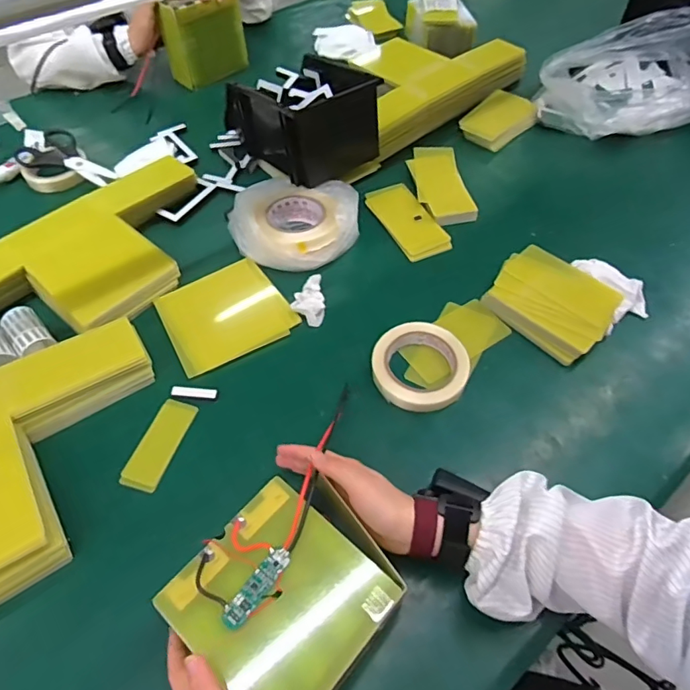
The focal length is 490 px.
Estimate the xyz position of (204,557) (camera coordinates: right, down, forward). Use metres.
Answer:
(-0.114, 0.173, 0.400)

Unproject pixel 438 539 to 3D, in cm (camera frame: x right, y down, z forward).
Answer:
(7.8, 16.3, 41.2)

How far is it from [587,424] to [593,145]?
57.0cm

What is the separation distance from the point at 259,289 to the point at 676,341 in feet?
1.73

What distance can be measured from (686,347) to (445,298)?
0.29 meters

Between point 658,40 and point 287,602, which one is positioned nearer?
point 287,602

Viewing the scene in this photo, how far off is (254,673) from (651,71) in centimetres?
111.1

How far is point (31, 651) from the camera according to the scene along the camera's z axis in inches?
16.77

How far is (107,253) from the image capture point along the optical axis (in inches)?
26.25

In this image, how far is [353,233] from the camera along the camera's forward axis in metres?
0.70

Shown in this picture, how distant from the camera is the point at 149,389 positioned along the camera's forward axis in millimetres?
572

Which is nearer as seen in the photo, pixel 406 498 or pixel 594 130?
pixel 406 498

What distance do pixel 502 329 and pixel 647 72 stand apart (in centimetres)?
66.1

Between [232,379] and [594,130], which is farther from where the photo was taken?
[594,130]

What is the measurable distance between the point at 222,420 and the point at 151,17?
2.543 feet

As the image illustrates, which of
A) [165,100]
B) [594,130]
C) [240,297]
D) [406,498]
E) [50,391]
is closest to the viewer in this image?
[406,498]

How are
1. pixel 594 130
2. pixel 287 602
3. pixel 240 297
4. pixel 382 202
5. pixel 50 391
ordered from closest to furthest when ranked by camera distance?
1. pixel 287 602
2. pixel 50 391
3. pixel 240 297
4. pixel 382 202
5. pixel 594 130

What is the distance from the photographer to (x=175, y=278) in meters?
0.66

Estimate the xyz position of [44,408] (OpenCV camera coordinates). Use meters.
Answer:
(-0.324, 0.068, 0.529)

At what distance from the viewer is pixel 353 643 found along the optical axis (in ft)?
1.20

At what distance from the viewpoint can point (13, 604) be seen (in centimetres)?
45.0

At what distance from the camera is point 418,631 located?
0.43 m

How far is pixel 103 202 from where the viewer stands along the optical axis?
69.2 centimetres
